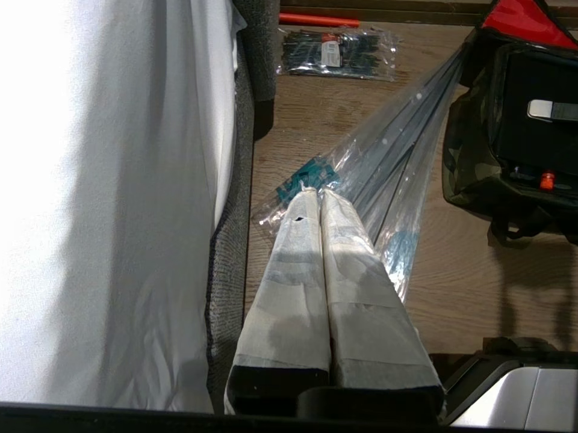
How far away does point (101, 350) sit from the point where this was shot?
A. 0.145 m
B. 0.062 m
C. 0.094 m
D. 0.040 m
A
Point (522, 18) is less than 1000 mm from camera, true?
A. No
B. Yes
B
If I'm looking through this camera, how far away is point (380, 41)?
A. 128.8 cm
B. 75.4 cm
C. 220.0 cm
B
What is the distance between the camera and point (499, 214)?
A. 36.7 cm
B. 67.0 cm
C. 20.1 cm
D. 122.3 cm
B
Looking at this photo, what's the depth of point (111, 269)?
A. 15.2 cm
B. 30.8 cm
A
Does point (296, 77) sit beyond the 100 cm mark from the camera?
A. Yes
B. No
B
